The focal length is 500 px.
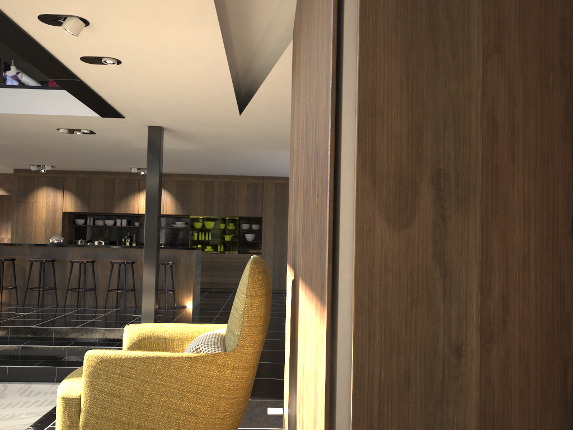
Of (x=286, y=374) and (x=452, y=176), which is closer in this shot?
(x=452, y=176)

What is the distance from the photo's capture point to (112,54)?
411cm

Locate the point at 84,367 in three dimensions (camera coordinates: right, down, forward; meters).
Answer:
(-0.90, 0.64, 2.20)

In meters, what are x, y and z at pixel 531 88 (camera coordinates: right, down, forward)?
(0.59, -0.32, 1.21)

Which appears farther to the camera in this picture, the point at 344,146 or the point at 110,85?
the point at 110,85

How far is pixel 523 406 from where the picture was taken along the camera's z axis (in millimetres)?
1175

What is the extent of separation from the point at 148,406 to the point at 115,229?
10718 mm

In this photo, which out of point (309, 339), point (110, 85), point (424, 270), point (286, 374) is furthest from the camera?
point (110, 85)

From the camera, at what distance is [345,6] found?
1217mm

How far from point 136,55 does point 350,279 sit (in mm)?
3582

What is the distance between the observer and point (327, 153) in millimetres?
1231

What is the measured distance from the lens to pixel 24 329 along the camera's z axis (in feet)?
21.0

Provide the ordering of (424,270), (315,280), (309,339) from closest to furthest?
1. (424,270)
2. (315,280)
3. (309,339)

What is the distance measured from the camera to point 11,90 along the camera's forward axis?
6.22 m

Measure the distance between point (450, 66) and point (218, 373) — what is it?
1618 millimetres

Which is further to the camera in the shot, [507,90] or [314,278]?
[314,278]

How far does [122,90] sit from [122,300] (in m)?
4.52

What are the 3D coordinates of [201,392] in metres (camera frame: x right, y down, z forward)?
(-0.38, 0.75, 2.19)

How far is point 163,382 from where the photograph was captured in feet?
7.13

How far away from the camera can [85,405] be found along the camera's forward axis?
7.16 feet

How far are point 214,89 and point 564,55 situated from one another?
415 cm

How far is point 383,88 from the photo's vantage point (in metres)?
1.19

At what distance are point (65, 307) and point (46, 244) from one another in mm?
1102
